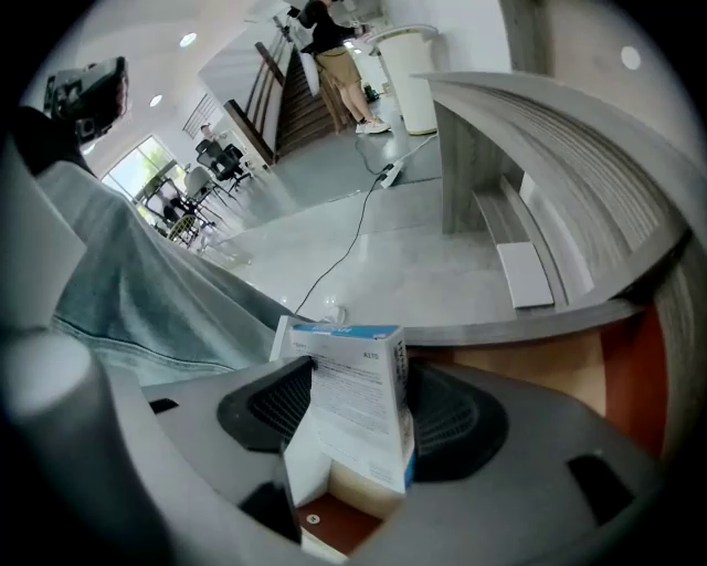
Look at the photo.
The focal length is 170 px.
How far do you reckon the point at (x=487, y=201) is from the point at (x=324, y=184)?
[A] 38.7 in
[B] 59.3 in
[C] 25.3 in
A
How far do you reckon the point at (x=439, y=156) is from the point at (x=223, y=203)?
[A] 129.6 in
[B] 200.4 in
A
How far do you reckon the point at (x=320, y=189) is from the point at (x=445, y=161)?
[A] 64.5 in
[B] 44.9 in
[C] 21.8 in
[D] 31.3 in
D
